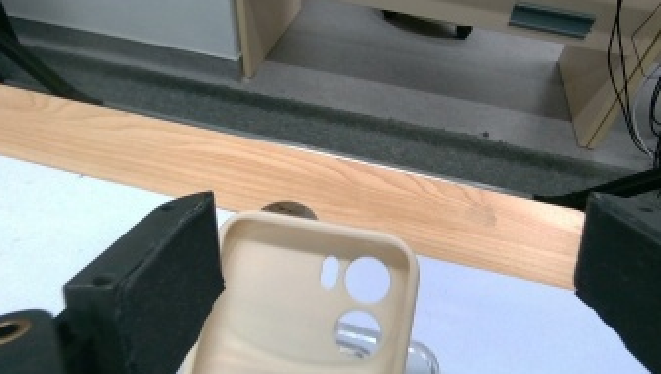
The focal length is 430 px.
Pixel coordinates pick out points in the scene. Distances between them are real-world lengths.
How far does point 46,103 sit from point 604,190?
114.5 cm

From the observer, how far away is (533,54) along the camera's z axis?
1784mm

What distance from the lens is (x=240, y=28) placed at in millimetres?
1404

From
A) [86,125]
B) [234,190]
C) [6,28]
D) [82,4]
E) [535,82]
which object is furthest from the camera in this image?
[535,82]

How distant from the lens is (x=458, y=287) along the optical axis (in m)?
0.268

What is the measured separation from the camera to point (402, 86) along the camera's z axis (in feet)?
5.156

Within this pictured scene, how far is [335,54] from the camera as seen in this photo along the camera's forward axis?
169.8 cm

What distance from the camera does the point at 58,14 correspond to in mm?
1539

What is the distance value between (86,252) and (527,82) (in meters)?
1.708

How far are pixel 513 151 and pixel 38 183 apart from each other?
1312mm

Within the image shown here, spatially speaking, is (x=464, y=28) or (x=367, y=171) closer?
(x=367, y=171)

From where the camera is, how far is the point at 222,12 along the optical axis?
53.44 inches

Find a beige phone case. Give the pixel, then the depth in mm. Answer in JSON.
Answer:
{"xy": [307, 335], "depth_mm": 170}

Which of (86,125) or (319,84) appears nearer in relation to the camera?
(86,125)

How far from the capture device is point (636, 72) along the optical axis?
1143 millimetres

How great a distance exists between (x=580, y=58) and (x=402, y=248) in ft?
5.542

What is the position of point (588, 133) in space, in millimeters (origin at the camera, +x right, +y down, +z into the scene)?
(847, -175, 1348)

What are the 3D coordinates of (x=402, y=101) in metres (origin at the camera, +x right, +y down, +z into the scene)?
(0.257, -0.300, 1.502)
